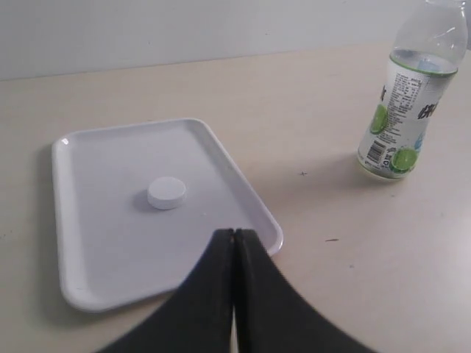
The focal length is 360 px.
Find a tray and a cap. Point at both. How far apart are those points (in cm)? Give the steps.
Tray: at (89, 294), depth: about 29.2 cm
Cap: at (166, 192), depth: about 37.9 cm
Offset in the image plane: about 8.6 cm
Depth offset = 37.9 - 29.2 = 8.7 cm
Distance = sqrt(offset in the image plane^2 + depth offset^2) = sqrt(8.6^2 + 8.7^2) = 12.2 cm
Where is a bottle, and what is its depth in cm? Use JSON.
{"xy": [402, 110], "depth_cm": 39.6}
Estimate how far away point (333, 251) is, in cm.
34.9
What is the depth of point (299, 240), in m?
0.357
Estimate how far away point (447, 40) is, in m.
0.358
